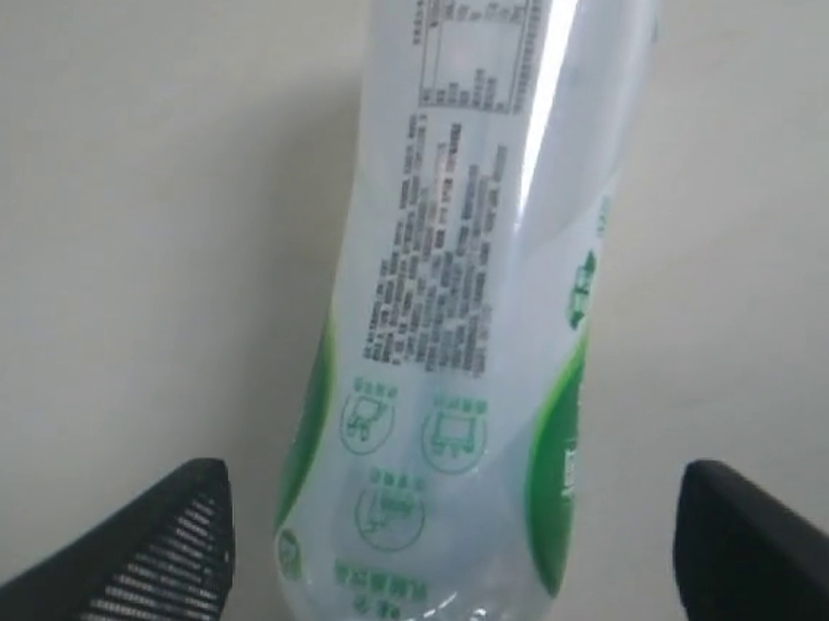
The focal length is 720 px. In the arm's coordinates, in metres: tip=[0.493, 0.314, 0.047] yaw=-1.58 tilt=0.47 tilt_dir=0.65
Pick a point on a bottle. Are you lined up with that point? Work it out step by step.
Bottle: pixel (455, 357)
Spot straight below the gripper: (473, 502)
Error right in the picture ~ -0.003 m
Error up in the picture ~ 0.026 m
Picture right, in the arm's axes = (cos(yaw), sin(yaw)) = (cos(-1.58), sin(-1.58)) = (-0.009, -1.000)
Picture up, in the arm's axes = (-sin(yaw), cos(yaw)) = (1.000, -0.009)
Move = error right * picture right + error up * picture up = -0.003 * (-0.009, -1.000) + 0.026 * (1.000, -0.009) = (0.026, 0.003) m
Target = tip + move = (0.493, 0.314) + (0.026, 0.003) = (0.519, 0.317) m
Distance to move = sqrt(0.026**2 + 0.003**2) = 0.026 m
Lined up (within 0.02 m)? 0.026 >= 0.02, so no
